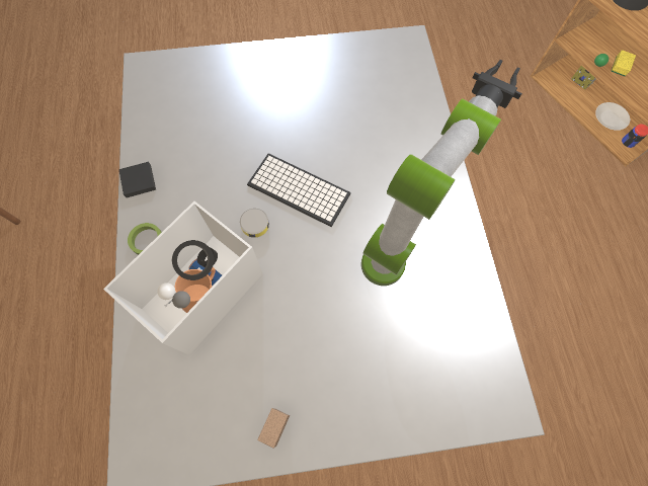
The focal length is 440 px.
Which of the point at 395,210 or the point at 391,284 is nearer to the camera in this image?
the point at 395,210

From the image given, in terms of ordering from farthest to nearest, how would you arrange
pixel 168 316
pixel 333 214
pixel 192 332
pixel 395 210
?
1. pixel 333 214
2. pixel 168 316
3. pixel 192 332
4. pixel 395 210

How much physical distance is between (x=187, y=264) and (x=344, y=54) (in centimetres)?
93.7

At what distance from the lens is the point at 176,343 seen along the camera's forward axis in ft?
3.47

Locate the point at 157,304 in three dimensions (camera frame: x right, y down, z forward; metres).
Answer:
(-0.472, 0.174, 1.235)

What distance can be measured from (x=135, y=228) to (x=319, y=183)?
1.871 feet

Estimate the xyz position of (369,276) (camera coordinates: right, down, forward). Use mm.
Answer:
(128, 97, 1242)

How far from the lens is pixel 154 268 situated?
1.15m

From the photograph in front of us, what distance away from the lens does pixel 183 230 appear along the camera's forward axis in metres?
1.15

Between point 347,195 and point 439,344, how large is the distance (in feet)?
1.69

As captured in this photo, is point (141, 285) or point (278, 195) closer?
point (141, 285)

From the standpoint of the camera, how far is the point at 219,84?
1524 millimetres

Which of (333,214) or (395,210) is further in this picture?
(333,214)

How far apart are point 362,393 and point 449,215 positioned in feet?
1.95

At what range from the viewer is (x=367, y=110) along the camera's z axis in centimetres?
149.0

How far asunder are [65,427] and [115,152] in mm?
1242

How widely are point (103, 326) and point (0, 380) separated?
429mm

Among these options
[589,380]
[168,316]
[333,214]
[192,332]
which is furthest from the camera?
[589,380]

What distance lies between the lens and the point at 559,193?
2075 mm

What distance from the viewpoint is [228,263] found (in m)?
1.28

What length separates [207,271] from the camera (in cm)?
109.3

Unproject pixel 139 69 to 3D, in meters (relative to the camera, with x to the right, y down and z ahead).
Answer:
(-0.655, -0.616, 1.545)

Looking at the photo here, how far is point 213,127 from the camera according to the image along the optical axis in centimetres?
145.9
